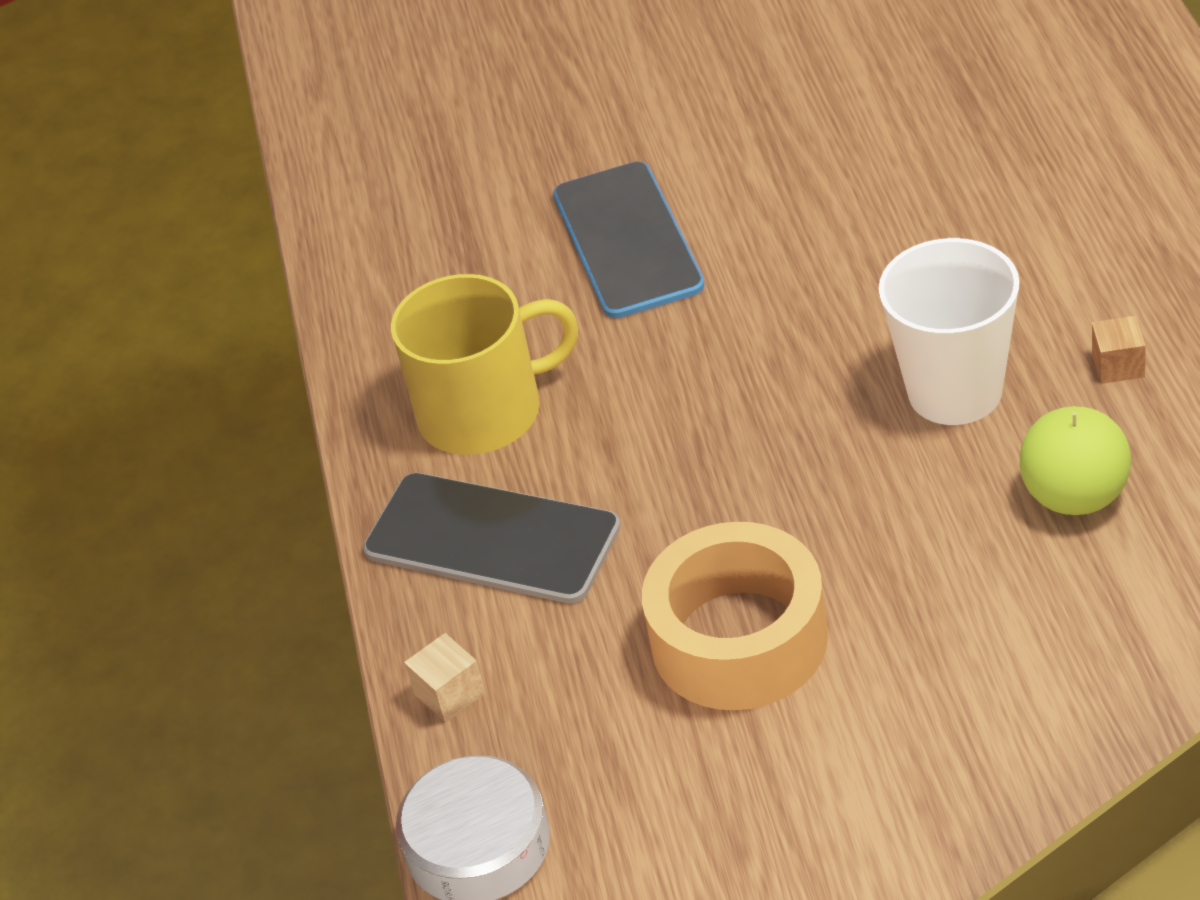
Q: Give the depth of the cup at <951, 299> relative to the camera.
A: 5.4 ft
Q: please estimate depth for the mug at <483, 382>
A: 5.4 ft
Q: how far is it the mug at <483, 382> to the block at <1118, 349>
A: 1.3 ft
